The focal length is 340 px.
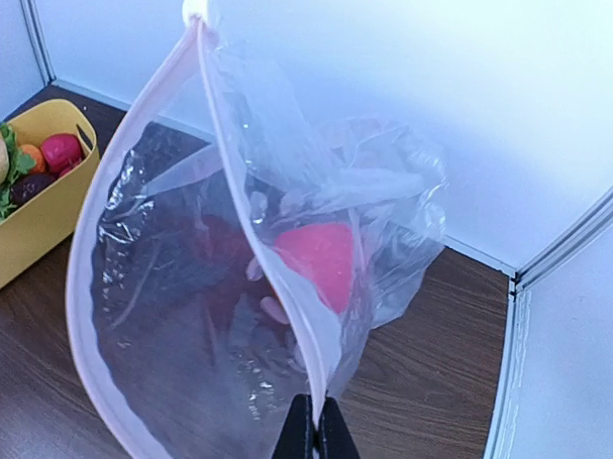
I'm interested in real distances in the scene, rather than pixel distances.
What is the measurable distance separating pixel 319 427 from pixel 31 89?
0.977 metres

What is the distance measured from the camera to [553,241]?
46.6 centimetres

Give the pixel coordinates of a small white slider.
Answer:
(198, 7)

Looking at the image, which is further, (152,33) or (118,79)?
(118,79)

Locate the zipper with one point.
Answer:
(76, 283)

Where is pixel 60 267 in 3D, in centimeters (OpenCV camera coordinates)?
(-35.4, 5.5, 40.3)

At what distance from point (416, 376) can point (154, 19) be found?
677 mm

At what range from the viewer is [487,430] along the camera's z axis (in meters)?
0.370

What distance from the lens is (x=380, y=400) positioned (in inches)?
15.07

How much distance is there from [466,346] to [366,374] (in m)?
0.161

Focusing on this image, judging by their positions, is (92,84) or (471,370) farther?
(92,84)

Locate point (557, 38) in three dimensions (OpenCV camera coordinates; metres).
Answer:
(0.283, -0.217, 0.271)

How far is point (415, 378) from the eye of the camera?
404mm

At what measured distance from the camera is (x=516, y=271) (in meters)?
0.543

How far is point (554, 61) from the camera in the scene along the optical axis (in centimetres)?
29.1

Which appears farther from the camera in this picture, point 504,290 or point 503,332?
point 504,290

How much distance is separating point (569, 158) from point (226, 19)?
0.520 metres

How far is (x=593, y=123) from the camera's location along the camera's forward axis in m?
0.314

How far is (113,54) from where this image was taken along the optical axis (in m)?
0.542
